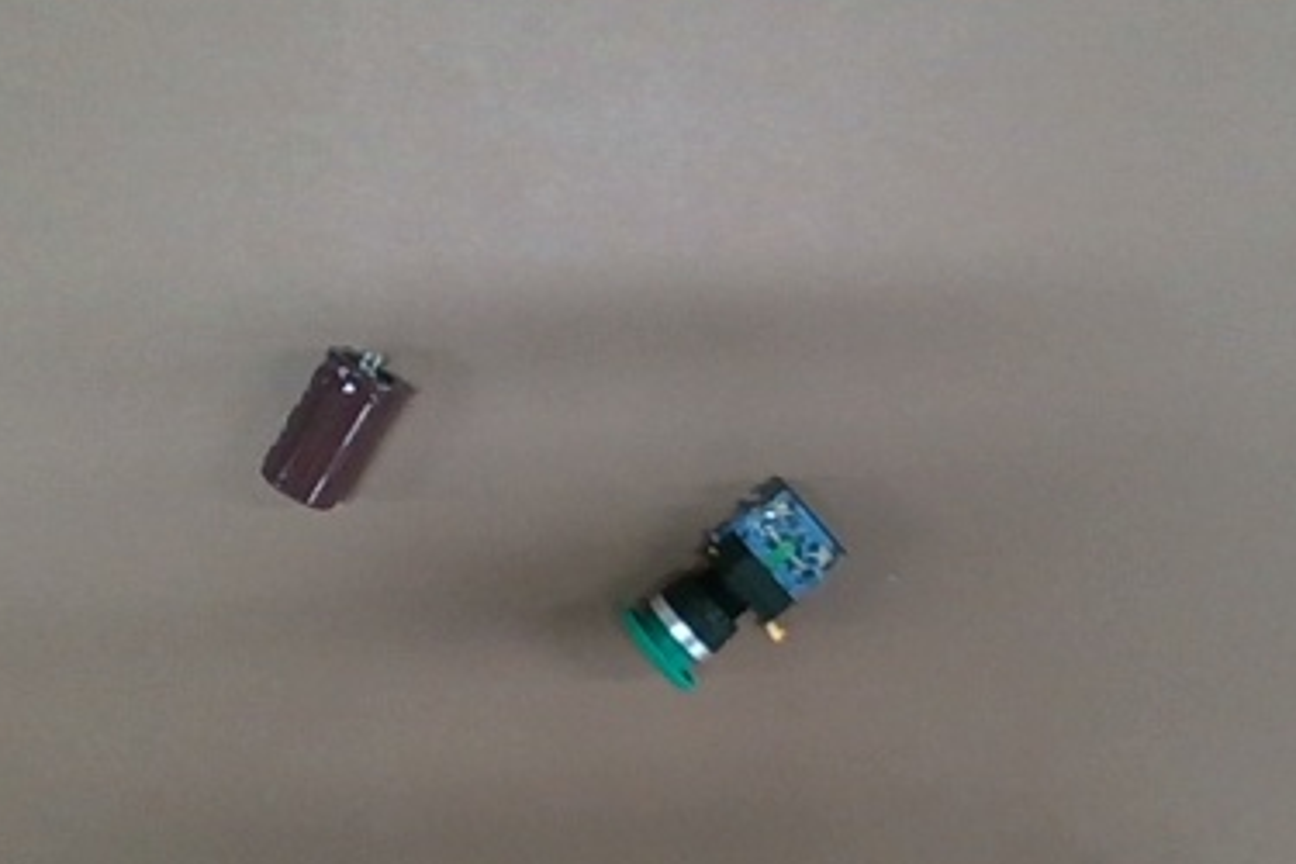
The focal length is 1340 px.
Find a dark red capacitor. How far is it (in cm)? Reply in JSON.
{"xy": [350, 402], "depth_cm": 46.0}
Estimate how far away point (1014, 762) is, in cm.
51.1
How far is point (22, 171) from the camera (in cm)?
47.0
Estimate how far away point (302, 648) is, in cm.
50.1
